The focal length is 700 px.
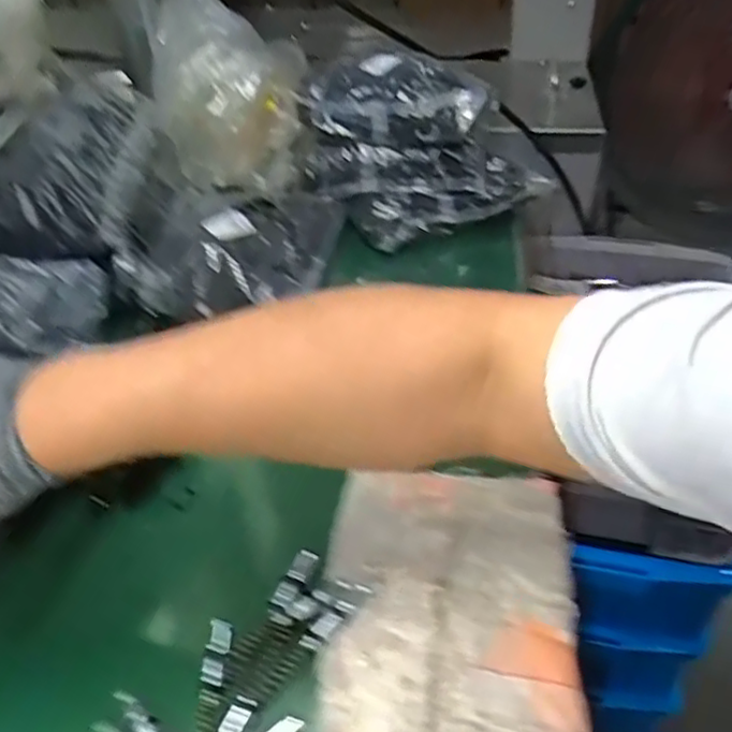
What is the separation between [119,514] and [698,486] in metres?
0.382

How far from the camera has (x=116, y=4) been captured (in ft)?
2.519

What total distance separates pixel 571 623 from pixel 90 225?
1.533ft

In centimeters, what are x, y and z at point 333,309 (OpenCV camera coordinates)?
(-1.6, -2.7, 33.4)

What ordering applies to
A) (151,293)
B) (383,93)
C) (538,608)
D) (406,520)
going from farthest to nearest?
1. (383,93)
2. (151,293)
3. (406,520)
4. (538,608)

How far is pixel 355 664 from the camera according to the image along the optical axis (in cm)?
40.3

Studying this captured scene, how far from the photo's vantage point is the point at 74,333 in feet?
1.982

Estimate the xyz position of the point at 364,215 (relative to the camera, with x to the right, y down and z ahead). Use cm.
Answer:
(-0.2, -15.8, 73.7)

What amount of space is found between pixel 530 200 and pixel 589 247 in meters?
0.249

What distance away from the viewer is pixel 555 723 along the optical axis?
0.372m

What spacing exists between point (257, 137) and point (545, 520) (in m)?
0.525

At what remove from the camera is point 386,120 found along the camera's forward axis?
0.715 meters

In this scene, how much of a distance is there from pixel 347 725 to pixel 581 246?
0.755 meters

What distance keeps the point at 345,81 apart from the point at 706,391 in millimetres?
592

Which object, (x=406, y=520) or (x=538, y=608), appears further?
(x=406, y=520)

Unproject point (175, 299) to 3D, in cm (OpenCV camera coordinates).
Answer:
(-17.2, -6.0, 63.7)

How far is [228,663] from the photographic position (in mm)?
400

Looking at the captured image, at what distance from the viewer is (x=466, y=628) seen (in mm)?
413

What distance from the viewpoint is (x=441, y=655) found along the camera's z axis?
0.402 metres

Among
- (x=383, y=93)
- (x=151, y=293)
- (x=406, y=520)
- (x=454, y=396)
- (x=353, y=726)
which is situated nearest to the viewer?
(x=454, y=396)

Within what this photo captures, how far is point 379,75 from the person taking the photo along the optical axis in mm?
741

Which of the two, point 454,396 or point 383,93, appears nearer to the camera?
point 454,396

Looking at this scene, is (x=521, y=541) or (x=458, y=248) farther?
(x=458, y=248)
